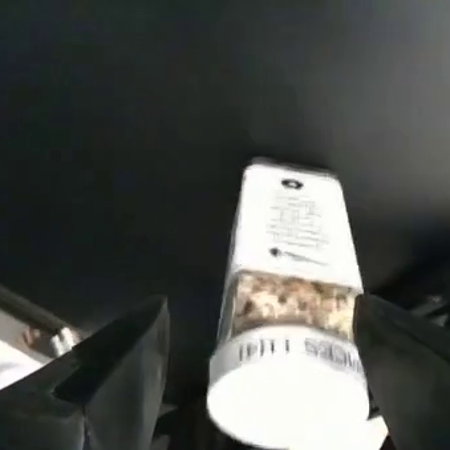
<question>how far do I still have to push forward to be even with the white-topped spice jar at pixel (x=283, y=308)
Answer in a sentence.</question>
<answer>Measured along the approach axis, the fingertips are short of the white-topped spice jar at pixel (x=283, y=308) by 2.1 cm.</answer>
